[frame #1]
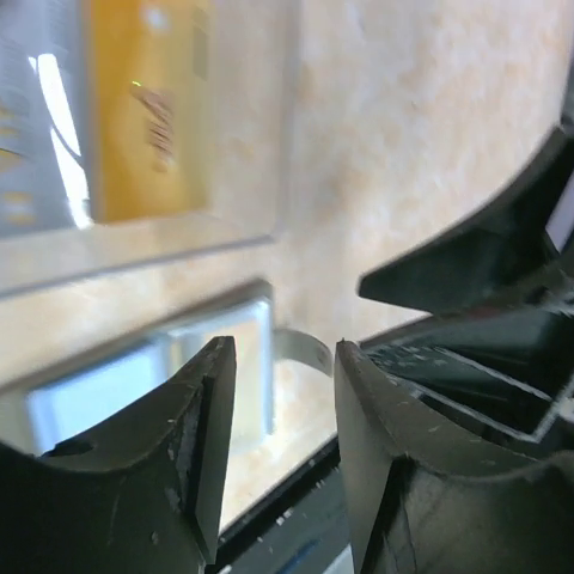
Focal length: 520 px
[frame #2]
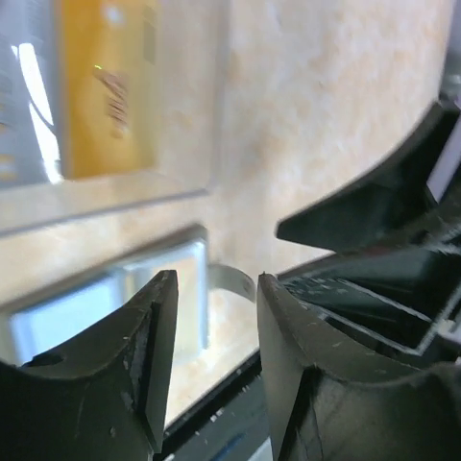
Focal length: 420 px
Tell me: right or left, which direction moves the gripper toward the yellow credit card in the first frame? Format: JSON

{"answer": "left"}

